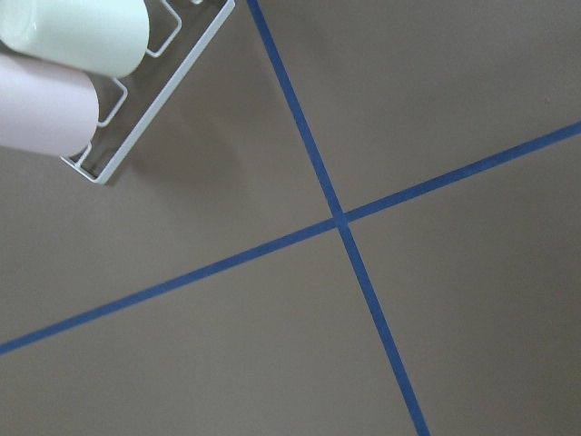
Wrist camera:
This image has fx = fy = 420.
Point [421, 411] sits 36.4 centimetres from the camera.
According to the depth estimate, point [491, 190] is 36.8 centimetres from the camera.
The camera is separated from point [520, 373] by 35.6 centimetres.
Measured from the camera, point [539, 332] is 35.6 centimetres away.
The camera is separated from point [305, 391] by 37.8 centimetres.
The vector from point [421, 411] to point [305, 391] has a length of 10.1 centimetres.
